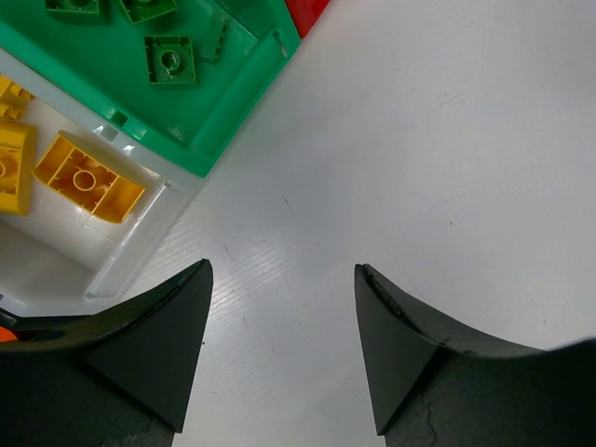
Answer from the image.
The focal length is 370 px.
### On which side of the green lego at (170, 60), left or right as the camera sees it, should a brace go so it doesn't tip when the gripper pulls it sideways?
Right

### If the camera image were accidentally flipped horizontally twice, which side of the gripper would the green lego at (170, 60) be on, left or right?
Left

